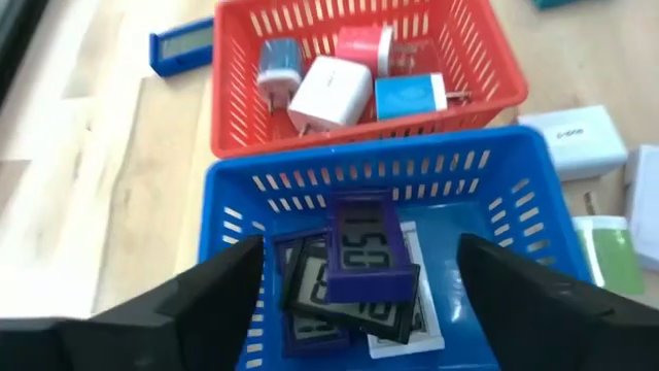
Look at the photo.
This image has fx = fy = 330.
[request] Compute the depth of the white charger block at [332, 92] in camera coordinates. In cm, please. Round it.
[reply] Around 19 centimeters.
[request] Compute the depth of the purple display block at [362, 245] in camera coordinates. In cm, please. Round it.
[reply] Around 15 centimeters.
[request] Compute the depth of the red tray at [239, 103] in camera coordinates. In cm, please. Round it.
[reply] Around 19 centimeters.
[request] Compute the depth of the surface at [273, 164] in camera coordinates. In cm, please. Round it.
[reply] Around 16 centimeters.
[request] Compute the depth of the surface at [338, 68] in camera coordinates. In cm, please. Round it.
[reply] Around 20 centimeters.
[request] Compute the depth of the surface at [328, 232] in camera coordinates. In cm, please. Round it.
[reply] Around 16 centimeters.
